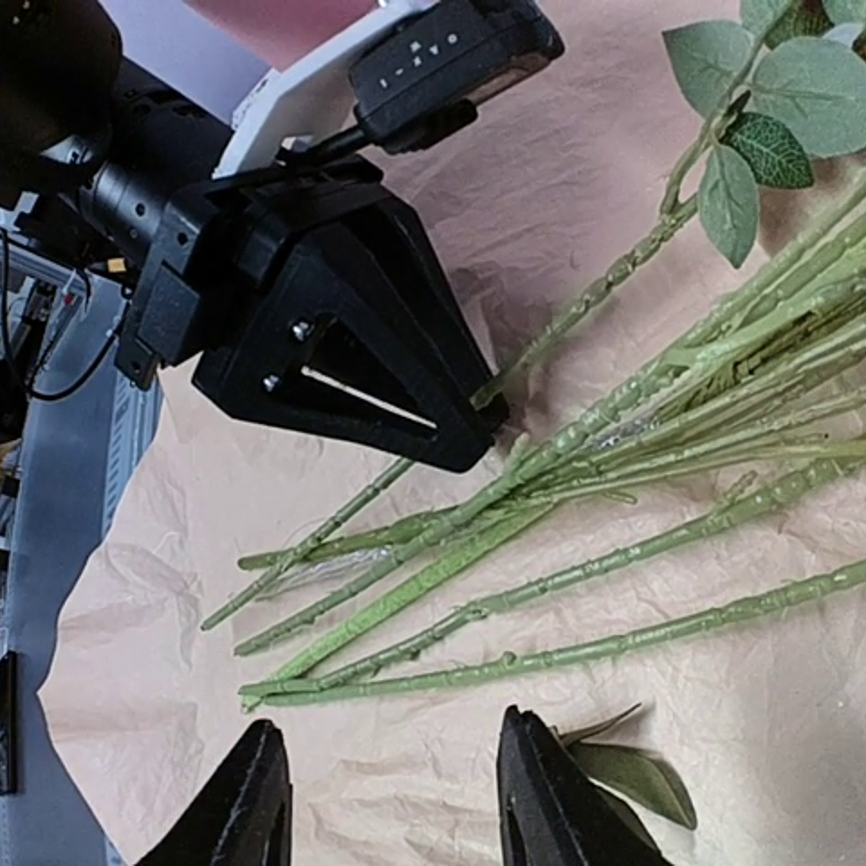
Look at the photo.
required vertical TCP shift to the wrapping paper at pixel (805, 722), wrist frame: Down 1.5 cm.
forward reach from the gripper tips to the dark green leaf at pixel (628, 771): 1.6 cm.
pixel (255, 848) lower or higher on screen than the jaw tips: Lower.
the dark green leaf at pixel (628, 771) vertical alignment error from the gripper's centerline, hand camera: Down 4.2 cm.
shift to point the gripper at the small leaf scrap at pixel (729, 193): Right 8.8 cm, then up 8.5 cm.
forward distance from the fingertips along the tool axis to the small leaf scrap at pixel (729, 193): 8.6 cm.
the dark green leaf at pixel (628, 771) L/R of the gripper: Right.
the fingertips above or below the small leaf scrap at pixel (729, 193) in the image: Below.
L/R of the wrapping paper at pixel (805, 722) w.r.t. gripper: Right.
